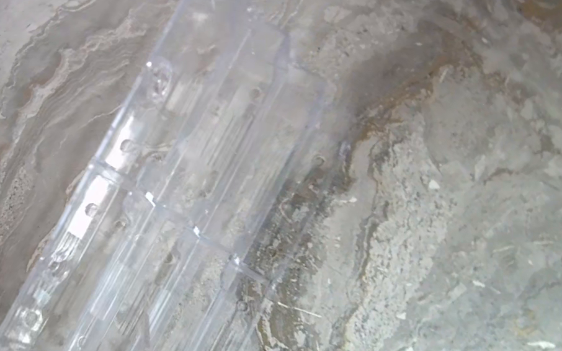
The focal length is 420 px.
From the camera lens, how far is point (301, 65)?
11.97 inches

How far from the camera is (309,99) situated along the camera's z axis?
0.298 m

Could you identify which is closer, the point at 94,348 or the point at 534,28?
the point at 94,348

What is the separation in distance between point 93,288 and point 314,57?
20.4 cm

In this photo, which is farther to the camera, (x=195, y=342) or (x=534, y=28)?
(x=534, y=28)

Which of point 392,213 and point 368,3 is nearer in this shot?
point 392,213

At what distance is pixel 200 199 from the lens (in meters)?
0.271

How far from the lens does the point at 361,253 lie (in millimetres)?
277

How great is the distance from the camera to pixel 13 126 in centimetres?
26.5

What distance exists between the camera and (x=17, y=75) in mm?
276

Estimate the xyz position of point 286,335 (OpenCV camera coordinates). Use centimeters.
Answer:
(0.3, 9.0, 25.7)

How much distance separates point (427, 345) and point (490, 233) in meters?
0.071

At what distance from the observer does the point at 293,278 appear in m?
0.266

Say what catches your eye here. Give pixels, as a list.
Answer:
- clear acrylic rack (166, 214)

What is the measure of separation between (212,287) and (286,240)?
0.053 meters

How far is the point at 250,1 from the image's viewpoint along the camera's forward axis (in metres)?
0.312

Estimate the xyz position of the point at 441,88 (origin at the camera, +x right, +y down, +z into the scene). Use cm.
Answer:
(9.2, -4.7, 31.1)

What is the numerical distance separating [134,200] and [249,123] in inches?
3.52
